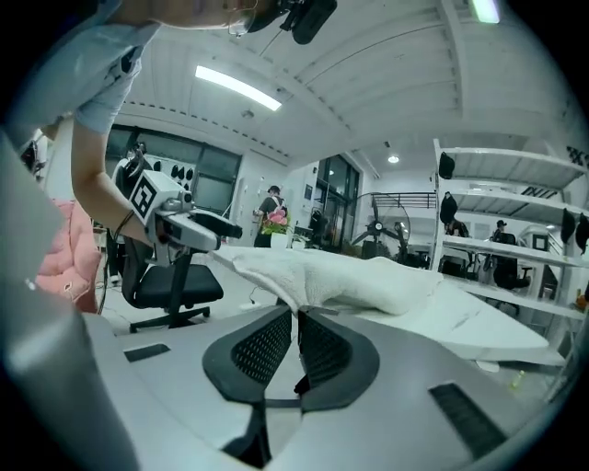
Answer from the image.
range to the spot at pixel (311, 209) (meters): 4.3
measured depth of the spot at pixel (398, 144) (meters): 4.0
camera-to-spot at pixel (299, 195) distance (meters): 4.0
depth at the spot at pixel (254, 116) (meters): 2.0
